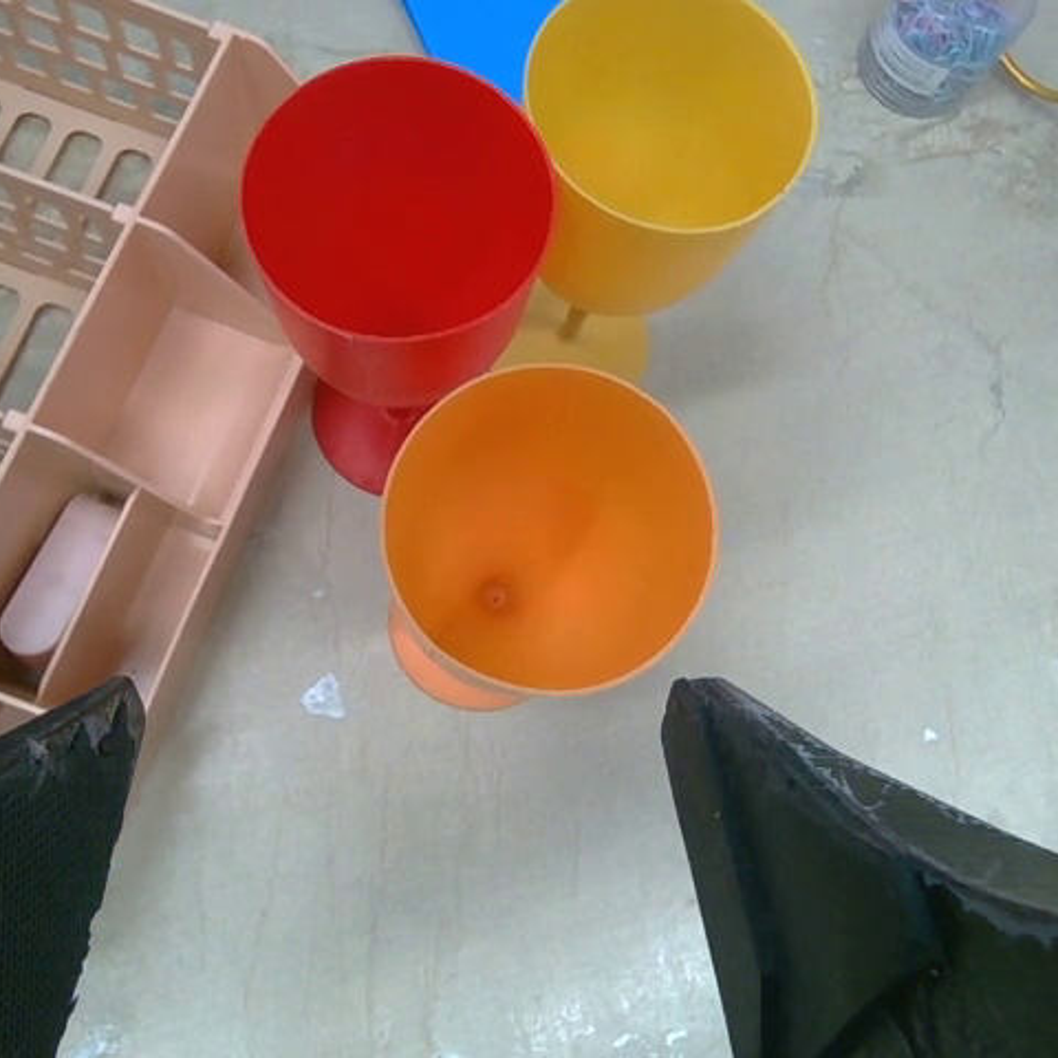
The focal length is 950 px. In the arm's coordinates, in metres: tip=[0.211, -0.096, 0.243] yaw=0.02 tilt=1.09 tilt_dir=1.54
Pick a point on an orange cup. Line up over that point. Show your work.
Orange cup: at (545, 501)
Going straight down, the gripper lands at: (397, 750)
Offset right in the image ≈ 0.043 m
Offset up in the image ≈ 0.074 m
Image right, in the arm's axes = (cos(yaw), sin(yaw)) = (cos(0.02), sin(0.02)) = (1.000, 0.020)
Image up, in the arm's axes = (-sin(yaw), cos(yaw)) = (-0.020, 1.000)
Move = offset right · image right + offset up · image up = 0.043 · (1.000, 0.020) + 0.074 · (-0.020, 1.000) = (0.042, 0.075) m
New position = tip + move = (0.211, -0.096) + (0.042, 0.075) = (0.253, -0.021) m
Length of the move = √(0.042² + 0.075²) = 0.086 m
Lined up to begin with (within 0.02 m)? 0.086 ≥ 0.02, so no
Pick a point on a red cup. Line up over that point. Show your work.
Red cup: at (397, 166)
Going straight down, the gripper lands at: (397, 750)
Offset right in the image ≈ -0.006 m
Offset up in the image ≈ 0.159 m
Image right, in the arm's axes = (cos(yaw), sin(yaw)) = (cos(0.02), sin(0.02)) = (1.000, 0.020)
Image up, in the arm's axes = (-sin(yaw), cos(yaw)) = (-0.020, 1.000)
Move = offset right · image right + offset up · image up = -0.006 · (1.000, 0.020) + 0.159 · (-0.020, 1.000) = (-0.009, 0.159) m
New position = tip + move = (0.211, -0.096) + (-0.009, 0.159) = (0.202, 0.063) m
Length of the move = √((-0.009)² + 0.159²) = 0.159 m
Lined up to begin with (within 0.02 m)? 0.159 ≥ 0.02, so no
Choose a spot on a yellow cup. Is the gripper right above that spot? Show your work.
Yellow cup: at (668, 93)
Going straight down, the gripper lands at: (397, 750)
Offset right in the image ≈ 0.080 m
Offset up in the image ≈ 0.201 m
Image right, in the arm's axes = (cos(yaw), sin(yaw)) = (cos(0.02), sin(0.02)) = (1.000, 0.020)
Image up, in the arm's axes = (-sin(yaw), cos(yaw)) = (-0.020, 1.000)
Move = offset right · image right + offset up · image up = 0.080 · (1.000, 0.020) + 0.201 · (-0.020, 1.000) = (0.076, 0.203) m
New position = tip + move = (0.211, -0.096) + (0.076, 0.203) = (0.287, 0.107) m
Length of the move = √(0.076² + 0.203²) = 0.217 m
Lined up (within 0.02 m)? 0.217 ≥ 0.02, so no
